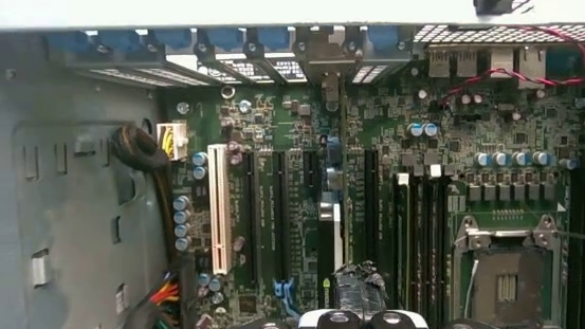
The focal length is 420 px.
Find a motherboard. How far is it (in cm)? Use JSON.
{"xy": [426, 175], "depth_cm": 27.7}
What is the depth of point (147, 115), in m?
0.265
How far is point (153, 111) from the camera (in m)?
0.272
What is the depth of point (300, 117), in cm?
28.2
